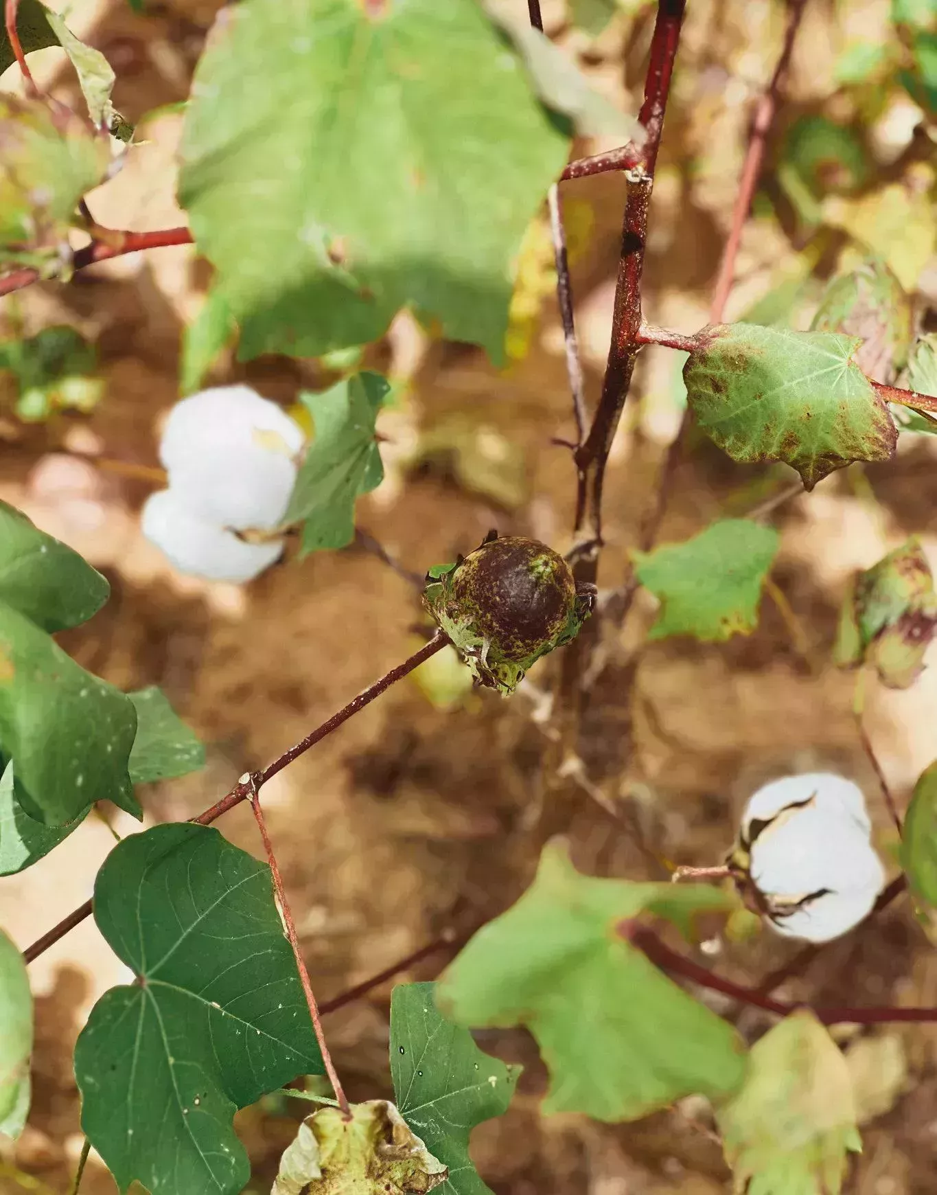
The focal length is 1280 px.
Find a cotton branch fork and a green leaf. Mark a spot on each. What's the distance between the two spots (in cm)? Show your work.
Cotton branch fork: at (267, 775), depth: about 30.3 cm
Green leaf: at (594, 994), depth: about 28.9 cm
Offset across the image: about 9.0 cm
Depth offset = 30.3 - 28.9 = 1.4 cm
Total distance = sqrt(offset across the image^2 + depth offset^2) = sqrt(9.0^2 + 1.4^2) = 9.1 cm
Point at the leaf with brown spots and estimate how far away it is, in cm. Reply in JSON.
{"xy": [787, 398], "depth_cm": 25.7}
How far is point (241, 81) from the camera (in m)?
0.216
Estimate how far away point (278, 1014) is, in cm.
30.2
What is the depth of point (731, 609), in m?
0.375
